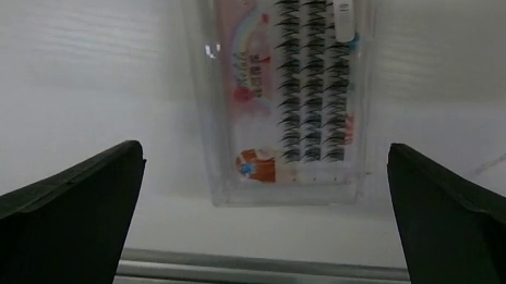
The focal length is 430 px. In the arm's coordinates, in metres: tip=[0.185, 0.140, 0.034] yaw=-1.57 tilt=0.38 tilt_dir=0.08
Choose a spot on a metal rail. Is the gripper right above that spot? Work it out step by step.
Metal rail: at (250, 274)
Going straight down, the gripper lands at: (268, 115)
Gap right in the image ≈ -0.011 m
Gap up in the image ≈ -0.097 m
Image right, in the arm's axes = (cos(yaw), sin(yaw)) = (cos(-1.57), sin(-1.57)) = (0.001, -1.000)
Image up, in the arm's axes = (-sin(yaw), cos(yaw)) = (1.000, 0.001)
Move = gap right × image right + gap up × image up = -0.011 × (0.001, -1.000) + (-0.097) × (1.000, 0.001) = (-0.097, 0.011) m
Target = tip + move = (0.185, 0.140) + (-0.097, 0.011) = (0.088, 0.151) m
Length of the move = √((-0.097)² + 0.011²) = 0.098 m
Lined up (within 0.02 m)? 0.098 ≥ 0.02, so no
